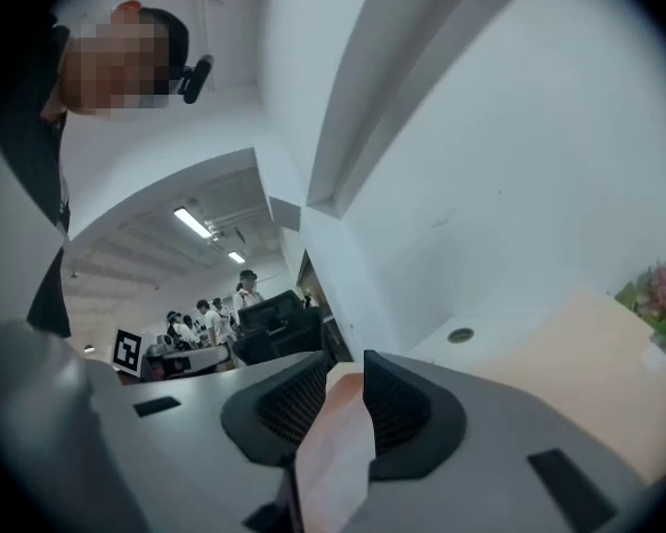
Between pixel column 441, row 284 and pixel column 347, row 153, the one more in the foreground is pixel column 441, row 284.
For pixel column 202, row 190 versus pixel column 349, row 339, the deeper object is pixel column 202, row 190.
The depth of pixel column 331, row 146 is 564 mm.
